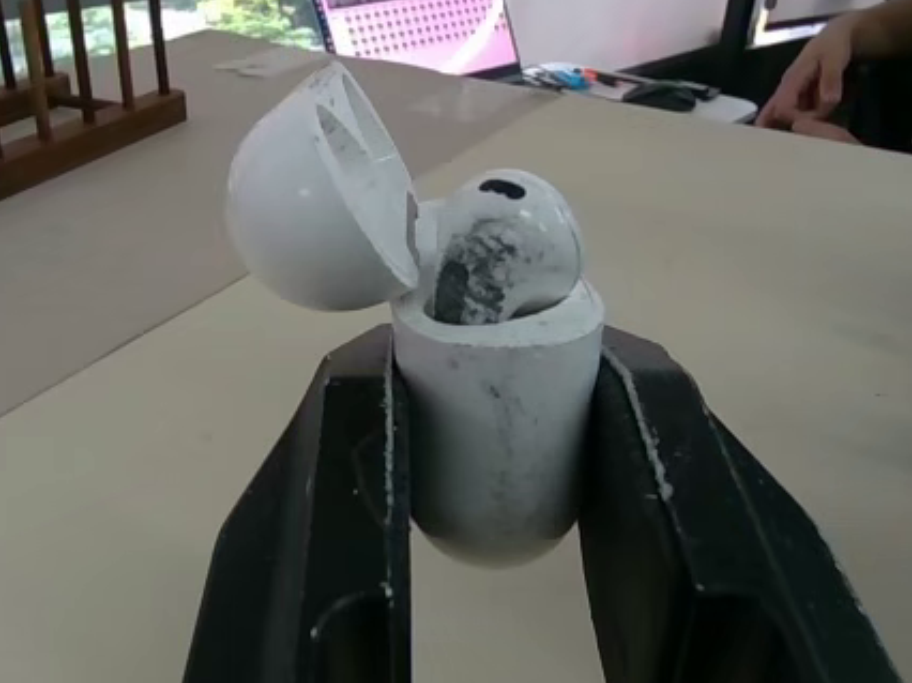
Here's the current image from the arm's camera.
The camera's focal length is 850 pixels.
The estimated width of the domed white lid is 18 millimeters.
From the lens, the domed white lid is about 71 millimeters away.
